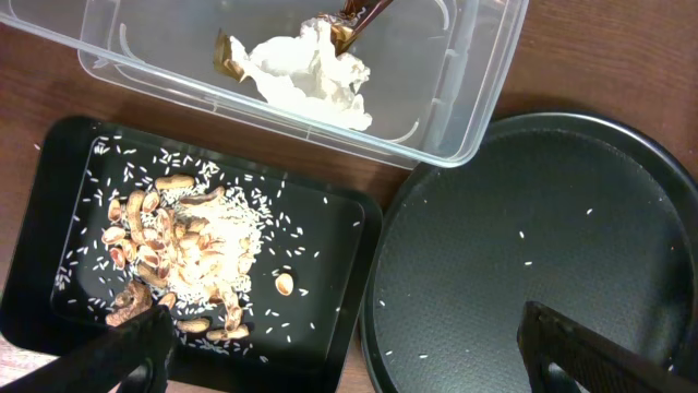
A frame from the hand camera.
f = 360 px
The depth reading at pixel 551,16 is 13.6 inches.
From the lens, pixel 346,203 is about 13.0 inches away.
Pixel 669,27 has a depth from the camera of 14.0 inches.
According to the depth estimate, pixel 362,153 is 12.9 inches from the camera.
